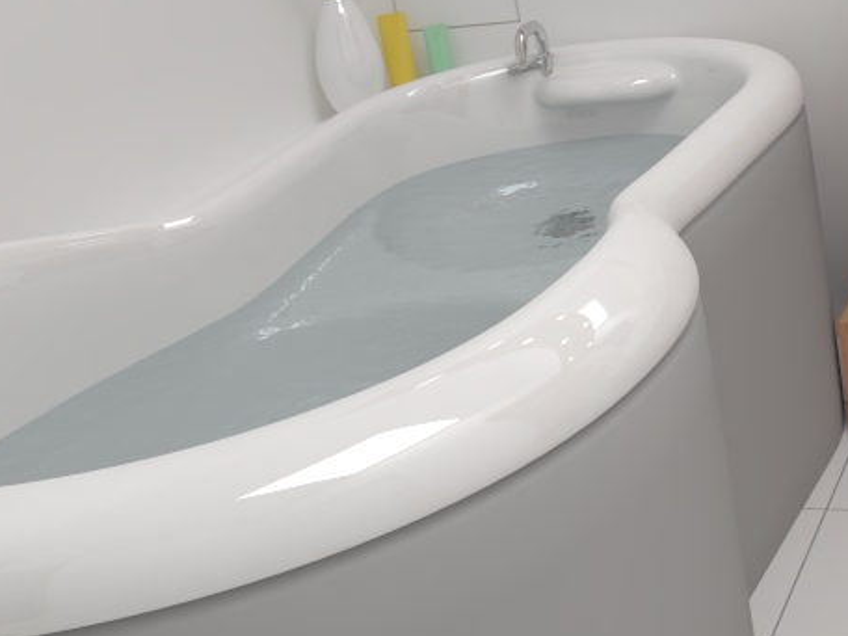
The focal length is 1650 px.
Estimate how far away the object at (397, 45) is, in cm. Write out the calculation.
Endpoints: (390, 13), (404, 83)
True size ≈ 12.8 cm
Size in the image = √((404 − 390)² + (83 − 13)²) = 71 px
Distance from the camera = focal length × true size / size in the image = 1650 × 12.8 / 71 = 297.5 cm
